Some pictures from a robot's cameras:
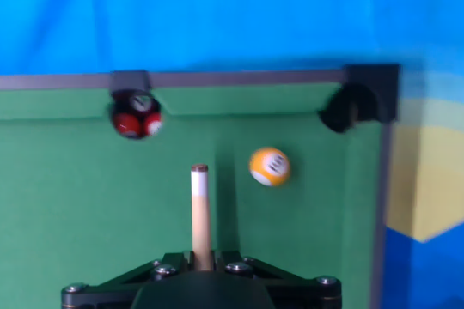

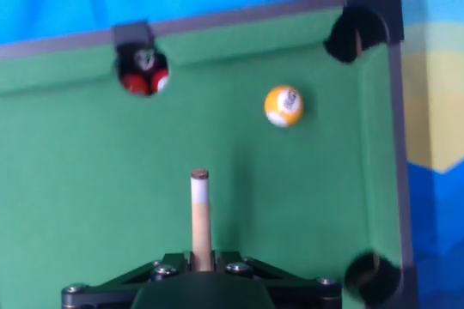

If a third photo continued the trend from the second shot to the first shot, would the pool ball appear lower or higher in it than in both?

lower

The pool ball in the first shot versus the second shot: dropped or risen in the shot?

dropped

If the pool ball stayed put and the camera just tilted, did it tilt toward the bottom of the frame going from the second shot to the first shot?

no

